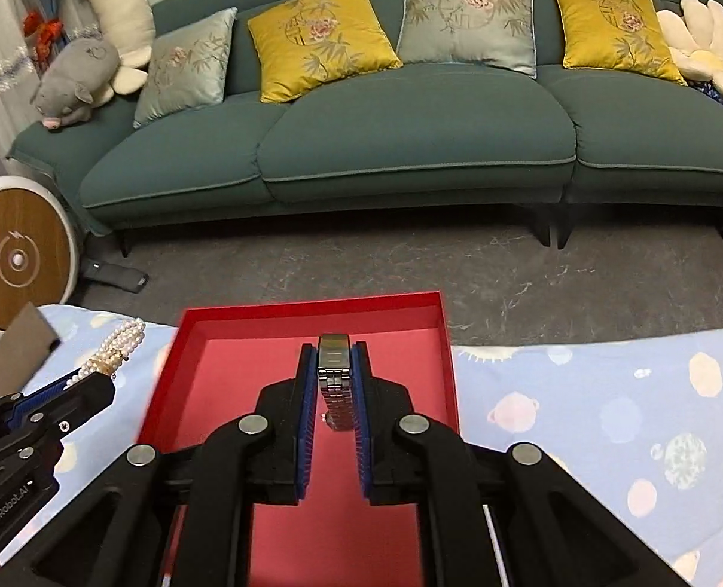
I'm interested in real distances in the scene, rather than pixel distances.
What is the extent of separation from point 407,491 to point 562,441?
235 mm

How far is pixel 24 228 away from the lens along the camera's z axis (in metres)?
0.761

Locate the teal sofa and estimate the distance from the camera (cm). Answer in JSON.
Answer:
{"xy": [423, 139], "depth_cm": 68.5}

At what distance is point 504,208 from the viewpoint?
102.9 cm

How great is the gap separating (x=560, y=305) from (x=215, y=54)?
1257 mm

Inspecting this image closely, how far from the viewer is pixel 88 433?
29.0 centimetres

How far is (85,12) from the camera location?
1014mm

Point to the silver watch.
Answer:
(336, 384)

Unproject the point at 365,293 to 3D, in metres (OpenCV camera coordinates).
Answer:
(0.009, -0.001, 0.912)

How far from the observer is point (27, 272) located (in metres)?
0.782

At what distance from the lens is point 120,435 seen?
289 mm

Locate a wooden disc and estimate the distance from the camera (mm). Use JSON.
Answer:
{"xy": [16, 253], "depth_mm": 738}

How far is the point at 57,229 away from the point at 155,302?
1.472 feet

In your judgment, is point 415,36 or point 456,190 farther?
point 415,36

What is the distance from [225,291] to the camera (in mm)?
993

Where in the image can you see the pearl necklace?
(118, 348)

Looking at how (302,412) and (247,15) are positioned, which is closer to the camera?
(302,412)

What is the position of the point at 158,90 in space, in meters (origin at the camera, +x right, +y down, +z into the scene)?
(-0.705, -0.698, 0.997)

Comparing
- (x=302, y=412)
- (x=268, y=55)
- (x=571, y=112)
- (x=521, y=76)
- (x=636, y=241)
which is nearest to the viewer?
(x=302, y=412)

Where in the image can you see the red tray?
(441,348)

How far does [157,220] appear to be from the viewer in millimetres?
953

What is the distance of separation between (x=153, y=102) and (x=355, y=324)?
1.215 meters
